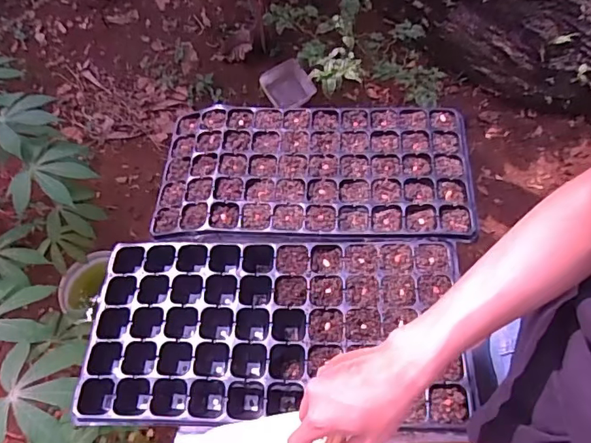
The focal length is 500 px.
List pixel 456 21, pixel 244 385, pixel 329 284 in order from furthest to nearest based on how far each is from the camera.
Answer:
pixel 456 21 → pixel 329 284 → pixel 244 385

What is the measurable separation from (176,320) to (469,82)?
187.9 centimetres

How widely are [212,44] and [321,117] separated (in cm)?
135.6

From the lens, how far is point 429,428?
617 mm

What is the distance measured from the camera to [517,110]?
215.0 centimetres

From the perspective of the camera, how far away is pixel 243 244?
2.539 feet

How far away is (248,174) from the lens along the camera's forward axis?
2.793 feet

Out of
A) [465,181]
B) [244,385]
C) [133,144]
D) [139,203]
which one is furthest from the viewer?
[133,144]

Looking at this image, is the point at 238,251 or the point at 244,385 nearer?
the point at 244,385

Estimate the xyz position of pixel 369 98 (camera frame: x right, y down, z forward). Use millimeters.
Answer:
(304, -502, 2042)

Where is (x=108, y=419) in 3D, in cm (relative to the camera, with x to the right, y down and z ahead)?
(-24.7, 26.3, 66.0)

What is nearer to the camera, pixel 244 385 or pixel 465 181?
pixel 244 385

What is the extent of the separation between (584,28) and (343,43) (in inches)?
45.06

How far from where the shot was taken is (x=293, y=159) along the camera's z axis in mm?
861

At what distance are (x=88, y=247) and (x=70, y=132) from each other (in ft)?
2.351

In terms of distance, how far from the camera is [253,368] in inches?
28.10

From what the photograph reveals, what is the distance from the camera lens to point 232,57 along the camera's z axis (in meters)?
2.002

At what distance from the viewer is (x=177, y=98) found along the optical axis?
77.61 inches

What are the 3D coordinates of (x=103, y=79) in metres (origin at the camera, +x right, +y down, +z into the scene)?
(-0.784, -0.581, 2.040)

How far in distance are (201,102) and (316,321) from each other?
146.1 centimetres

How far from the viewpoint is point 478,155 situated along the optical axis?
2033mm

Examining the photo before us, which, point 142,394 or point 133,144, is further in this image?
point 133,144

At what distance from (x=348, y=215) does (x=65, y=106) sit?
157.4 centimetres
